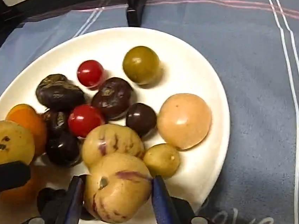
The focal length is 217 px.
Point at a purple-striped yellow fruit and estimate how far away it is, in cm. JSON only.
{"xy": [117, 197], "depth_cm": 10.5}
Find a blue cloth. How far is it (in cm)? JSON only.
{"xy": [297, 108], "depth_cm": 14.7}
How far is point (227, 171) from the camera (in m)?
0.15
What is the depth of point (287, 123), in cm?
14.6
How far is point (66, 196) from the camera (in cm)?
9.8
